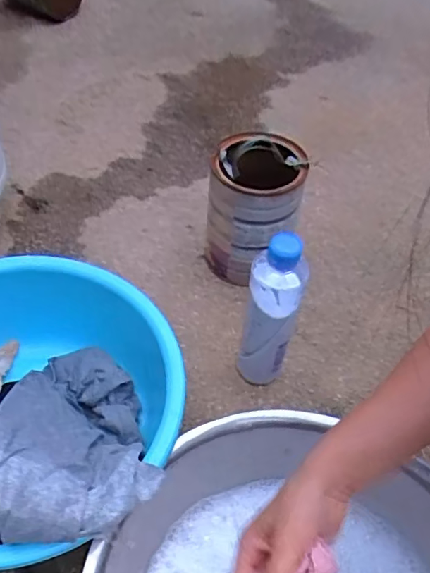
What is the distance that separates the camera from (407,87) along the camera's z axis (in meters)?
1.164

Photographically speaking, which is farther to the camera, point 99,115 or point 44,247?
point 99,115

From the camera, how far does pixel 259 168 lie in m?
0.765

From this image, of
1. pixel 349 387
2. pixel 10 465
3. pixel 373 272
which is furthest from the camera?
pixel 373 272

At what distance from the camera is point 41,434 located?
0.423 meters

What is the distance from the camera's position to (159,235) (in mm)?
839

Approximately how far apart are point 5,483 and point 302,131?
2.913 ft

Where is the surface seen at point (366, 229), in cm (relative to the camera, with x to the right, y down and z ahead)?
(24.3, -8.2, 86.6)

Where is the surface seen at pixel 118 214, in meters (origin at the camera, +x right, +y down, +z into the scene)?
(-0.161, -0.110, 0.866)

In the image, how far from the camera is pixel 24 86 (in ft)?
3.644

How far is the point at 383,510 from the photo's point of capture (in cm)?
53.0

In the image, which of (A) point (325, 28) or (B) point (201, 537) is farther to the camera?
(A) point (325, 28)

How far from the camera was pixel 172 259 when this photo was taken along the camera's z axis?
2.607 ft

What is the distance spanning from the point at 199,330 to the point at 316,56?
2.638 ft

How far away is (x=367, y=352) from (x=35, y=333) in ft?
1.464

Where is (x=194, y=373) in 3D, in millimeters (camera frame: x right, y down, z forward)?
(-27, 119, 662)

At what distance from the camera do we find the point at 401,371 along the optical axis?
0.401 meters

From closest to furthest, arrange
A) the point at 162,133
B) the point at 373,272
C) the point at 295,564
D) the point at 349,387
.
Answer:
1. the point at 295,564
2. the point at 349,387
3. the point at 373,272
4. the point at 162,133

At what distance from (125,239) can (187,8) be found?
0.724 metres

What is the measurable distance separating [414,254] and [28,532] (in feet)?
2.247

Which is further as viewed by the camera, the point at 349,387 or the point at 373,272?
the point at 373,272

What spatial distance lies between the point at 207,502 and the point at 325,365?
0.257 metres

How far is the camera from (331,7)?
1.380m
